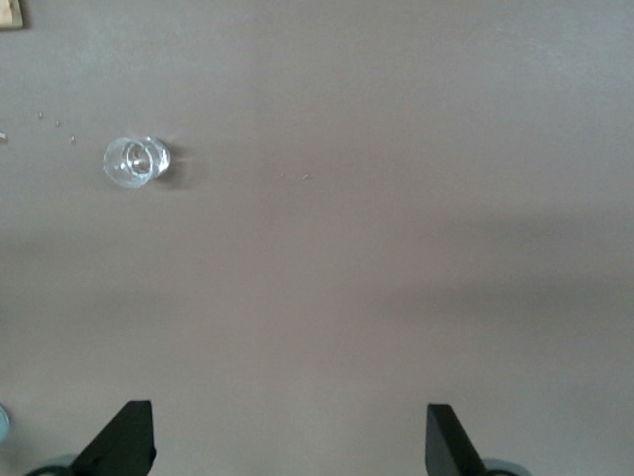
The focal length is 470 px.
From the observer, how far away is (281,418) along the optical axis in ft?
1.974

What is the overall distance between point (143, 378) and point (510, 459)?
1.609 feet

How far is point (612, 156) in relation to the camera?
1.656ft

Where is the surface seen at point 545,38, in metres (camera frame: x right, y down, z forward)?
(0.235, -0.206, 0.477)

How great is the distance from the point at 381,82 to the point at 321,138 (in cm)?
8.5

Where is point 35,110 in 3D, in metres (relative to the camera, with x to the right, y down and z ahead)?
(-0.306, -0.139, 0.511)

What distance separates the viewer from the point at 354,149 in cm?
51.1

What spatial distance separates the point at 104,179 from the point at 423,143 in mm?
357

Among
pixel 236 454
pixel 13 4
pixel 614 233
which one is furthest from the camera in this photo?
pixel 236 454

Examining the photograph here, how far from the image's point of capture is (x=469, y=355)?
1.871ft

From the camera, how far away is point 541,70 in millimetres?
485

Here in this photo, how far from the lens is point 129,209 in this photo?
0.536 metres

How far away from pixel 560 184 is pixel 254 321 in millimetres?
387

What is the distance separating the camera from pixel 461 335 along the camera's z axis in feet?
1.849

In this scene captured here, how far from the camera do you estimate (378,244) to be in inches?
21.17

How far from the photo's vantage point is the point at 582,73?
484 millimetres

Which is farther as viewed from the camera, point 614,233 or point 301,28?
point 614,233

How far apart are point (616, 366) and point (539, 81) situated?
0.362 metres

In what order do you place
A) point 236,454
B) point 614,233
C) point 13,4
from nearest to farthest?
point 13,4
point 614,233
point 236,454

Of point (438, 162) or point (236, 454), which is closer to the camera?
point (438, 162)

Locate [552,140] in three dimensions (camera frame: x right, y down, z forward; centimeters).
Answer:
(25.6, -10.6, 50.3)

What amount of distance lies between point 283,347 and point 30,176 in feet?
1.150

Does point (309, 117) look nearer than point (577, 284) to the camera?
Yes
